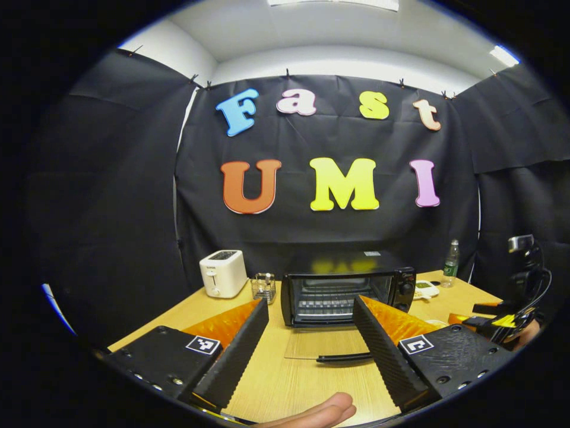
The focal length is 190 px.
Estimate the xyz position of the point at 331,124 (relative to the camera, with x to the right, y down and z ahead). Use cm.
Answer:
(21.5, -51.4, 83.7)

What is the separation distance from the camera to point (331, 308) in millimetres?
452

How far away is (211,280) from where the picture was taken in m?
0.570

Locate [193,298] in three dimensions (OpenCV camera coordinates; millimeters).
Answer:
(-348, 340, 569)

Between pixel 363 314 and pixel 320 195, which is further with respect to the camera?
pixel 320 195

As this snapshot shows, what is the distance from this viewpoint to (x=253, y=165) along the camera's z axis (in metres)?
0.877

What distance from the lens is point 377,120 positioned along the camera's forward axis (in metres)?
0.811

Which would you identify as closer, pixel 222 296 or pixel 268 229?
pixel 222 296

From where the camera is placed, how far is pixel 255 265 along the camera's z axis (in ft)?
2.855

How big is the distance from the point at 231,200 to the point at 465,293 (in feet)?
3.606

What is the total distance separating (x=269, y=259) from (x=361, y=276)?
0.557 meters

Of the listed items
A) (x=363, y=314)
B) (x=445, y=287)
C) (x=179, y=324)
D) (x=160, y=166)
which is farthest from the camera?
(x=160, y=166)

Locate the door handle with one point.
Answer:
[344, 358]

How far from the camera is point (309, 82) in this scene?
84.9 cm

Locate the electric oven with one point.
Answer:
(348, 287)

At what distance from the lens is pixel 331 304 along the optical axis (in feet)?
1.561

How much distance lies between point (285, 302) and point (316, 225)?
19.58 inches

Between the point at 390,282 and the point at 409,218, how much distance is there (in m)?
0.560

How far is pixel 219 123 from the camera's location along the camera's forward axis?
2.948ft
